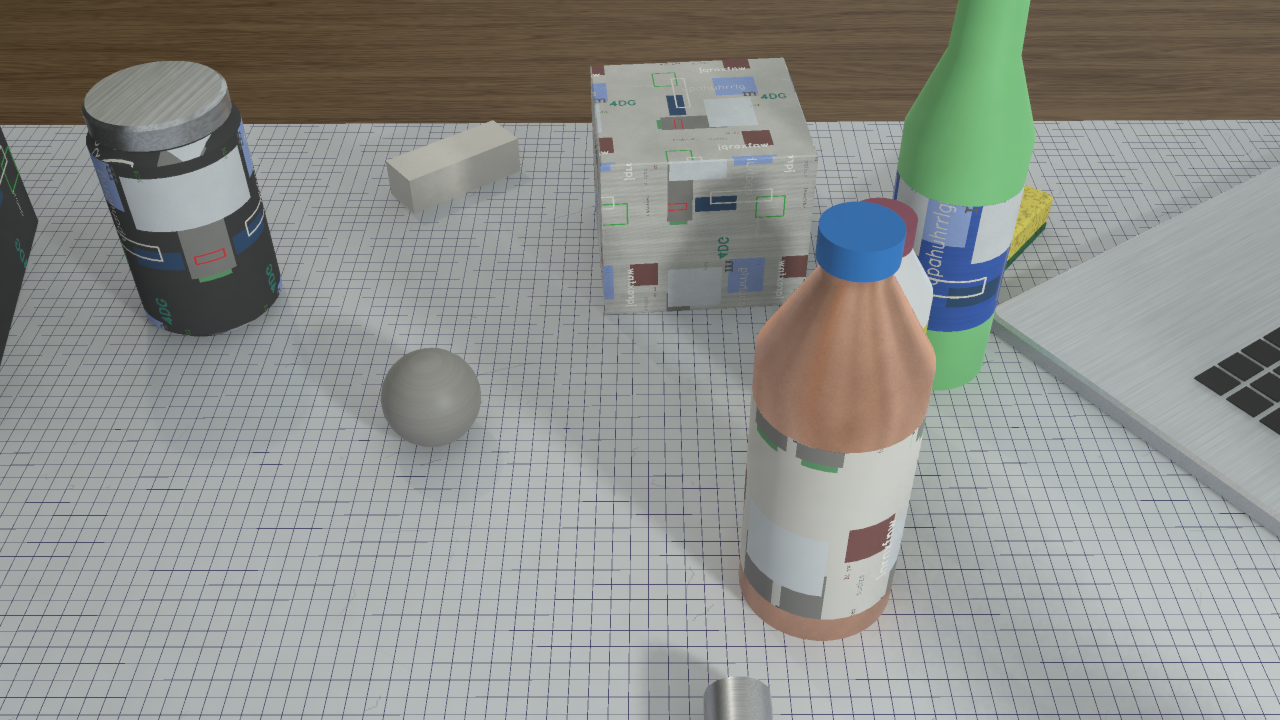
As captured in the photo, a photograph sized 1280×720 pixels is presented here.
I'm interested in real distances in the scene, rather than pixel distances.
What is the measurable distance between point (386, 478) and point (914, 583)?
25.3 centimetres

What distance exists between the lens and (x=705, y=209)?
64.6cm

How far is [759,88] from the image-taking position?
682 mm

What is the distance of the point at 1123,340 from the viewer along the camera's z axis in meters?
0.65

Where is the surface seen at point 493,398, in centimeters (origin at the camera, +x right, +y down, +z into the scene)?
(-7.6, 2.0, 63.7)

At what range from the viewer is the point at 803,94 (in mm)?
2557

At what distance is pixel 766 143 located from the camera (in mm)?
638

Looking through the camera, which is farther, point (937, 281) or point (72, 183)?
point (72, 183)

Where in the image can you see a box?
[700, 184]

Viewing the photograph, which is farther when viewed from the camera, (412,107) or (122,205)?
(412,107)

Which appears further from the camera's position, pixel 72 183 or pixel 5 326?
pixel 72 183

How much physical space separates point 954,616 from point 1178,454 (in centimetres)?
15.3

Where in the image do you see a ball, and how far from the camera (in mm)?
(431, 397), 578 mm

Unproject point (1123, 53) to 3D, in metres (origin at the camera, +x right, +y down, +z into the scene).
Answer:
(1.058, -0.671, 2.683)

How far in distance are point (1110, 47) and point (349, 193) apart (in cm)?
235.2

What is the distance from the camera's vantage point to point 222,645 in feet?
1.71

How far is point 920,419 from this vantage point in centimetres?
45.5

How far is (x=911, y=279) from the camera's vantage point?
0.54m

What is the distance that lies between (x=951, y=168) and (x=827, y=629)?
0.697 feet
